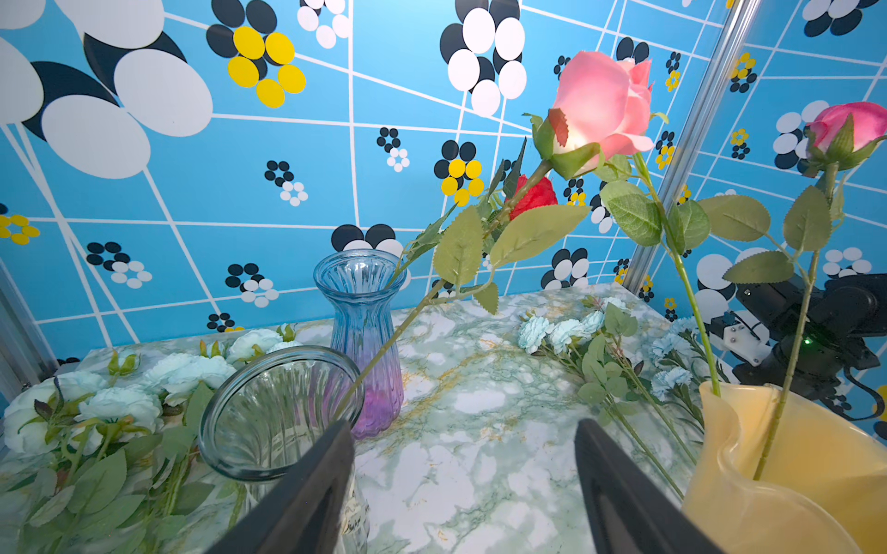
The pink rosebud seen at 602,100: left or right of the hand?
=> right
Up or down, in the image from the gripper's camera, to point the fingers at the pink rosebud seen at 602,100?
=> up
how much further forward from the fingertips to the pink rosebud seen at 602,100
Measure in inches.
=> 4.4
